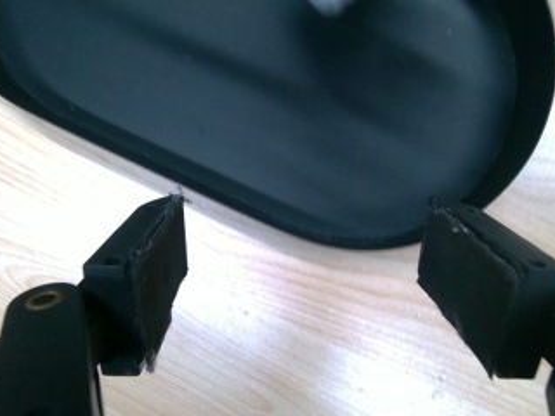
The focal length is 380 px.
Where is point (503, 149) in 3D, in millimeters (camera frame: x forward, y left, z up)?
(178, -106, 27)

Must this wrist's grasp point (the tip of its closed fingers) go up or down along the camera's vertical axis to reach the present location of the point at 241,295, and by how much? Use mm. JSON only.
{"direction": "down", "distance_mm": 40}

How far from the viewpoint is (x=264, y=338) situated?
0.201 m

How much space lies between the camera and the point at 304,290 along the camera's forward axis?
0.198 meters

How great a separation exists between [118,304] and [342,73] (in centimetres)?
15.9

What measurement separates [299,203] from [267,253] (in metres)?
0.031

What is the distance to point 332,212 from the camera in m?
0.193

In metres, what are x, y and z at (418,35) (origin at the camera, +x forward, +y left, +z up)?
(0.184, -0.069, 0.084)

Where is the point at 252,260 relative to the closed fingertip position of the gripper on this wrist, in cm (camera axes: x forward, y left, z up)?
(8.7, 2.0, -2.2)

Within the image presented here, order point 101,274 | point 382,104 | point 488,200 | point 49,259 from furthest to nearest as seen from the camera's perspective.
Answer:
point 49,259 → point 382,104 → point 488,200 → point 101,274

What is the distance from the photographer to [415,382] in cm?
19.4

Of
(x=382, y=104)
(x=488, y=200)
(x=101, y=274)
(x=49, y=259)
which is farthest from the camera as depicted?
(x=49, y=259)

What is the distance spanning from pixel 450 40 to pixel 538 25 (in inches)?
1.42

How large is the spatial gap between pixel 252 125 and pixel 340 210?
0.063 meters

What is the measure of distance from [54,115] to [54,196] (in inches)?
1.78

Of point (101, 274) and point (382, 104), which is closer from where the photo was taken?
point (101, 274)

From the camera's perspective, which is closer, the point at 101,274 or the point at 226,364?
the point at 101,274

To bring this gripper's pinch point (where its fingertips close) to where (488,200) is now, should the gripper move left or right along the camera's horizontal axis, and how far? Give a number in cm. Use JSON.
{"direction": "right", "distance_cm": 8.6}

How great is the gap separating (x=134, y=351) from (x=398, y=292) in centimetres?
15.1

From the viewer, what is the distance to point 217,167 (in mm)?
197

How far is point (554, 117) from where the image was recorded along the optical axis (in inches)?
7.18

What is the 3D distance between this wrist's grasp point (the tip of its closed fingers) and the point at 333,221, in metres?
0.084

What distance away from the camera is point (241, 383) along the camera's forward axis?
0.667 ft

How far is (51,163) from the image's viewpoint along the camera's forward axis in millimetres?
210

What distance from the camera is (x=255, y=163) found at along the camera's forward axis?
7.69 inches

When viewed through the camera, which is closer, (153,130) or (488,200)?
(488,200)

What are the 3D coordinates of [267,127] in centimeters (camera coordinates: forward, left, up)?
(19.4, 0.5, 4.1)
